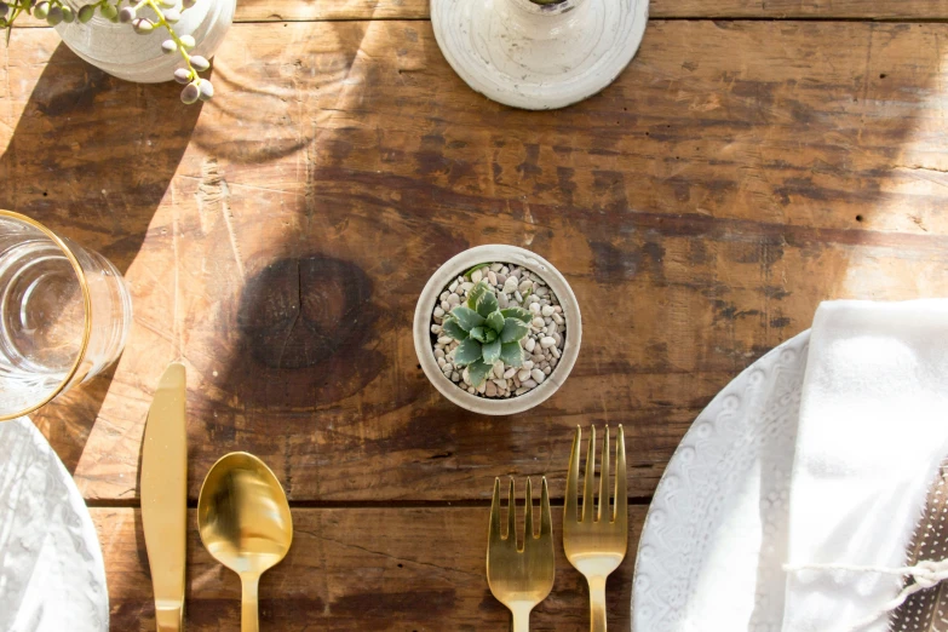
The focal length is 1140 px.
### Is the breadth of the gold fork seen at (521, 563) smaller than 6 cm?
Yep

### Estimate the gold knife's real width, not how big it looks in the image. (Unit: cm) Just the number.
1.9

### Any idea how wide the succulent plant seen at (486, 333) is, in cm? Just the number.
3.9

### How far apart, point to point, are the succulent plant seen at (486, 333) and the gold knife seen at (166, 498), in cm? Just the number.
17.1

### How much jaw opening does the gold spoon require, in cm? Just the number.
4.2

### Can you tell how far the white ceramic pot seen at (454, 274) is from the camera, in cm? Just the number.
49.1

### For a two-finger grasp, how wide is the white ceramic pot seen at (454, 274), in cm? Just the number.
7.2

